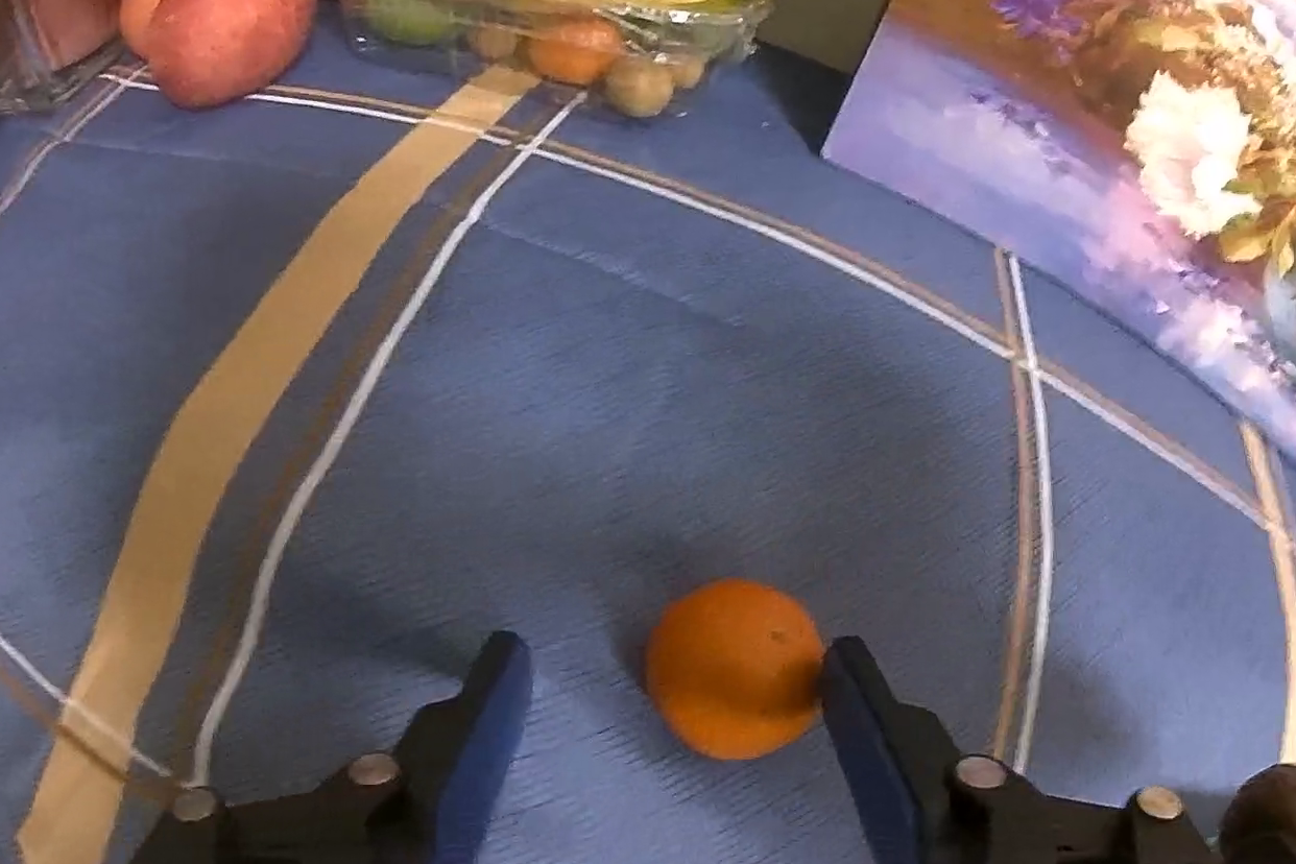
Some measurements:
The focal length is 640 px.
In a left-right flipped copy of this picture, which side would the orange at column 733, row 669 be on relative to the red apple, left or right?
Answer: Left
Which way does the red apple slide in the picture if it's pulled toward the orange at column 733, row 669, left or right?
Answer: Right
